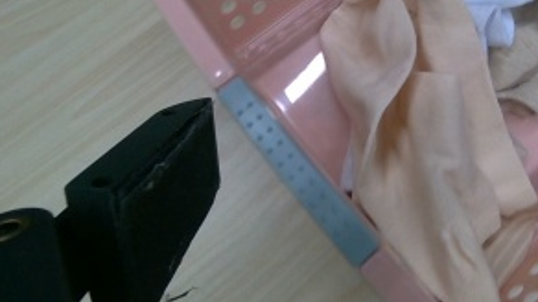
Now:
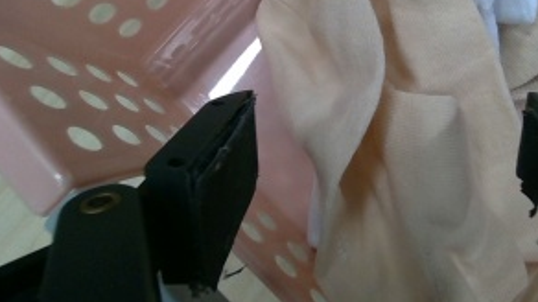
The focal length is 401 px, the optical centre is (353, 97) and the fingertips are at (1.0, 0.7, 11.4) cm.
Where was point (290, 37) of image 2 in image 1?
[344, 44]
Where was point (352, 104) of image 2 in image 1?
[393, 72]
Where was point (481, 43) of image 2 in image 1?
[476, 51]
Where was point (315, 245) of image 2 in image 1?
[349, 187]
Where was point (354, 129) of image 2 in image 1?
[393, 84]
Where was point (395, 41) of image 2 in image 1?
[421, 45]
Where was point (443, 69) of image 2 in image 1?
[451, 64]
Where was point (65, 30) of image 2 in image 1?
[207, 11]
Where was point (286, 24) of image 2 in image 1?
[342, 36]
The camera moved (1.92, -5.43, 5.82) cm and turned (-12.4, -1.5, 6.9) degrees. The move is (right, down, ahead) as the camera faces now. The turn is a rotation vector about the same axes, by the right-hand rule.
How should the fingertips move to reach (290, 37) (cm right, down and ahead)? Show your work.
Same point in image 1: (344, 44)
Lens distortion: small
Corrected for the turn = (344, 44) rotated by (12.4, 1.5, -6.9) degrees = (342, -47)
Shift in y = -47 - 37 = -84 px
Pixels from centre = -47 - 97 = -144 px
Depth = (focal length * move down - pixels from centre * move ahead) / shift = (401 * (-5.43) - (-144) * 5.82) / (-84) = (-2177.43 - (-838.08)) / (-84) = -1339.35 / (-84) = 15.9 cm
Right of the camera = (x - centre x) * depth / focal length = (290 - 353) * 15.9 / 401 = -2.5 cm
Down from the camera = (y - centre y) * depth / focal length = (37 - 97) * 15.9 / 401 = -2.4 cm
From the fingertips = (right, down, depth) - fingertips = (-2.5, -2.4, 15.9) - (1.0, 0.7, 11.4) = (-3.5, -3.1, 4.5) cm
Between the fingers? no
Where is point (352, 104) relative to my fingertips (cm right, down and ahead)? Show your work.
Same point in image 1: (393, 72)
Lens distortion: small
Corrected for the turn = (393, 72) rotated by (12.4, 1.5, -6.9) degrees = (397, -23)
Shift in y = -23 - 104 = -127 px
Pixels from centre = -23 - 97 = -120 px
Depth = (focal length * move down - pixels from centre * move ahead) / shift = (401 * (-5.43) - (-120) * 5.82) / (-127) = (-2177.43 - (-698.4)) / (-127) = -1479.03 / (-127) = 11.6 cm
Right of the camera = (x - centre x) * depth / focal length = (352 - 353) * 11.6 / 401 = 0.0 cm
Down from the camera = (y - centre y) * depth / focal length = (104 - 97) * 11.6 / 401 = 0.2 cm
From the fingertips = (right, down, depth) - fingertips = (0.0, 0.2, 11.6) - (1.0, 0.7, 11.4) = (-1.0, -0.5, 0.2) cm
Between the fingers? maybe
